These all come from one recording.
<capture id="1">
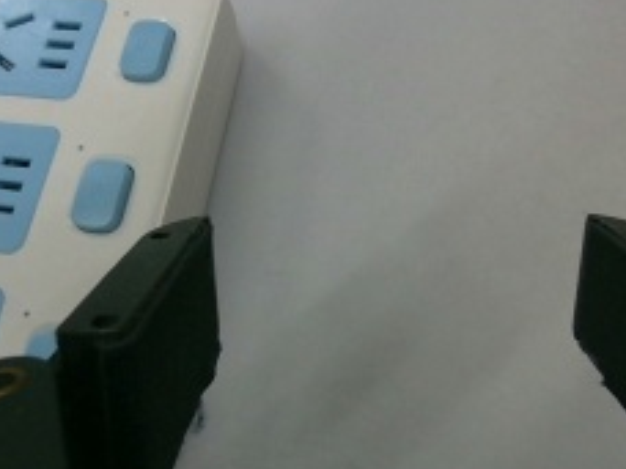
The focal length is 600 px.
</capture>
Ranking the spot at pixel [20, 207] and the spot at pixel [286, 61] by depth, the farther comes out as the spot at pixel [286, 61].
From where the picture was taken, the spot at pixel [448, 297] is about 15.9 cm away.
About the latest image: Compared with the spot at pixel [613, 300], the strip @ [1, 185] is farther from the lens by 6.5 cm.
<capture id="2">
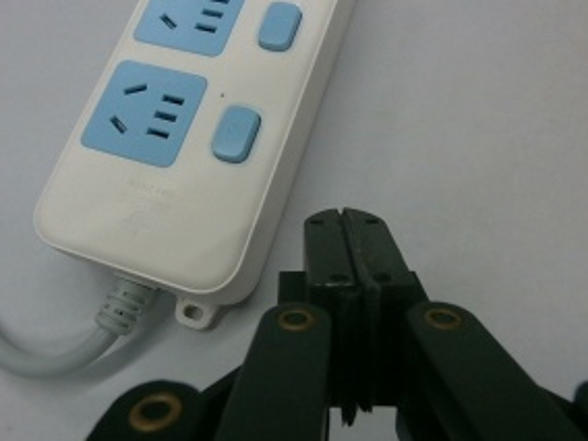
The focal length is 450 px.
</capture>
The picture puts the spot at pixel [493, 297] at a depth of 14.6 cm.
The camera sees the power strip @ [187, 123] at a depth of 14.4 cm.
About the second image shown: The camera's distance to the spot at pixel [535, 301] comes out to 14.4 cm.
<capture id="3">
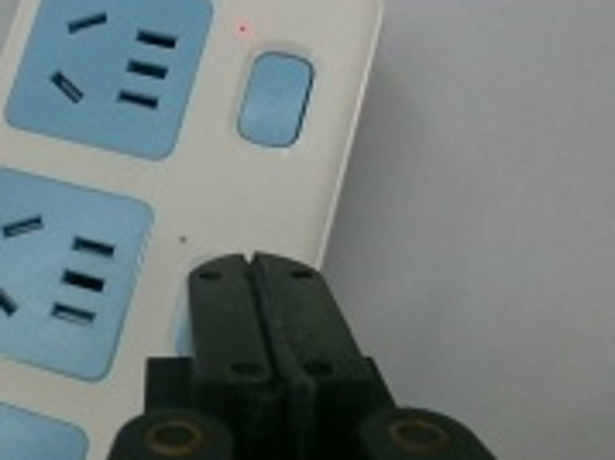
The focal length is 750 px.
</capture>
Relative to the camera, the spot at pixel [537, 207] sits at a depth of 16.9 cm.
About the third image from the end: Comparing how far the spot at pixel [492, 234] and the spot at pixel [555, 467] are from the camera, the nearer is the spot at pixel [555, 467].
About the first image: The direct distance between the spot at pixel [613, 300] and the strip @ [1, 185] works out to 14.0 cm.
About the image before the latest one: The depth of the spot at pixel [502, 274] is 14.8 cm.
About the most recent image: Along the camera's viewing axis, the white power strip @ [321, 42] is 14.4 cm out.
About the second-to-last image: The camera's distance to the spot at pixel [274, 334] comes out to 7.0 cm.
